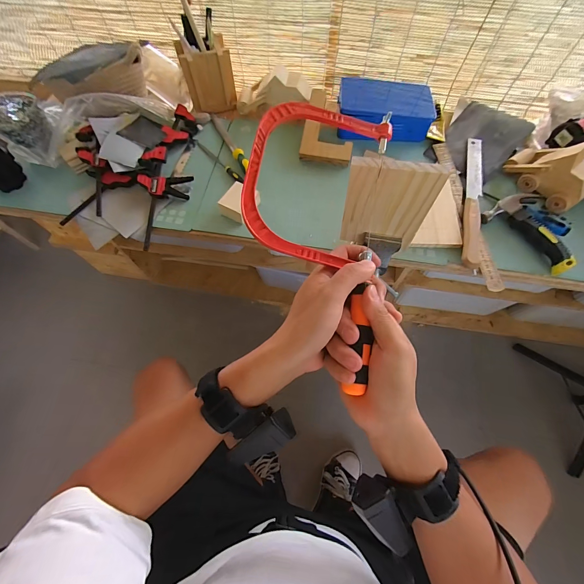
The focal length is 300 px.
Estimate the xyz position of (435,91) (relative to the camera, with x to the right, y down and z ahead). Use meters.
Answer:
(0.315, -0.439, 0.655)

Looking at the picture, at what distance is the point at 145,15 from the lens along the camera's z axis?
62.3cm

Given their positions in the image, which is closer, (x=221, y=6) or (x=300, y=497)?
(x=221, y=6)

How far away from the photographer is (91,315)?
4.653 ft

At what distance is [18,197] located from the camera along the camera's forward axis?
606mm

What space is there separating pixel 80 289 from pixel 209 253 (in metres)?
0.91

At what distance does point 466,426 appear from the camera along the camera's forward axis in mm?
980

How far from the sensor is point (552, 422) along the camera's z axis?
3.100ft

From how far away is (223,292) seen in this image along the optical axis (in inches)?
42.13

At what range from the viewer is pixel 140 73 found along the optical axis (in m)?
0.64

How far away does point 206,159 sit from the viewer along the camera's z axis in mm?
606

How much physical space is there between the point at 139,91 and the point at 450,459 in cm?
86.5

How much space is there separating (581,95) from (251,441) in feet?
3.00

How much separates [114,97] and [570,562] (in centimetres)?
177.1

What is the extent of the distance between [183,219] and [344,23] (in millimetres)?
491

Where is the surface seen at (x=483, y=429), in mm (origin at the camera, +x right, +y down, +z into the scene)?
(616, 441, 960)

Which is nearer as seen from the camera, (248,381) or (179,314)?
(248,381)

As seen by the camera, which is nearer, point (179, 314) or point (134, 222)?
point (134, 222)

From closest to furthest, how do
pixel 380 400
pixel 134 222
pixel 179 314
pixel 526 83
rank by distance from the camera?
pixel 380 400 → pixel 134 222 → pixel 526 83 → pixel 179 314

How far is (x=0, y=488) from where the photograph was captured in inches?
41.02

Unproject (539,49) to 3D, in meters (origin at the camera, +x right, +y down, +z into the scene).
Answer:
(0.470, -0.461, 0.567)

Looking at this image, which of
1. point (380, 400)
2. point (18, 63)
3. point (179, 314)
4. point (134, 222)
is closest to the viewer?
point (380, 400)

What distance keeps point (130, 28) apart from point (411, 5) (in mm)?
582
